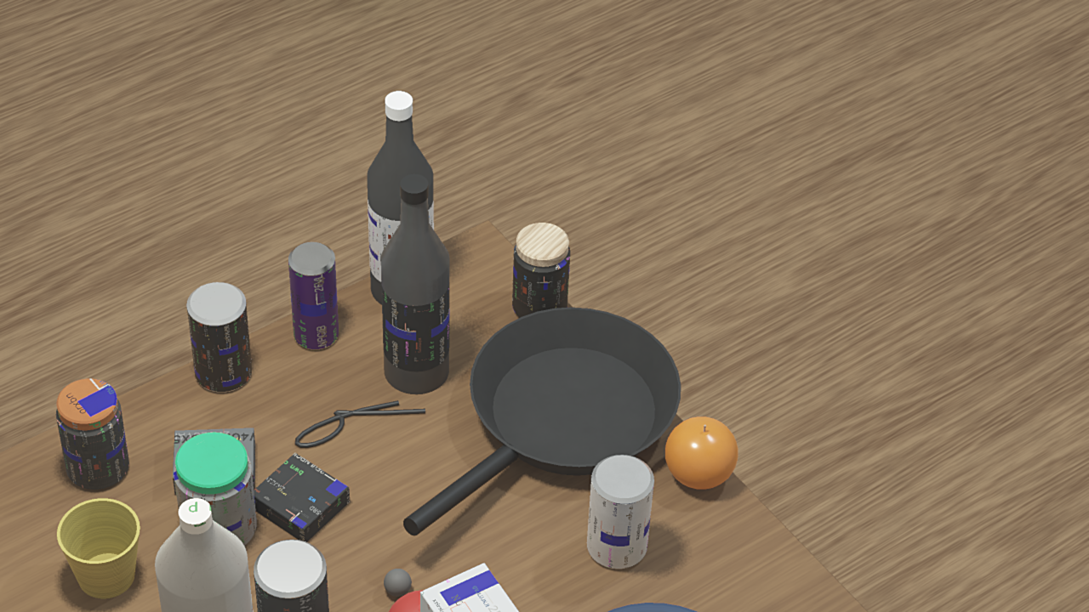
line length the bottle near (x=415, y=297) to the jar near (x=92, y=433): 0.4 meters.
the bottle near (x=415, y=297) distance to camera: 2.6 meters.
range to the jar near (x=92, y=433): 2.5 meters.
direct distance the spot at (x=570, y=289)–the spot at (x=49, y=415): 0.9 meters.
the spot at (x=570, y=289) depth value: 4.1 meters.
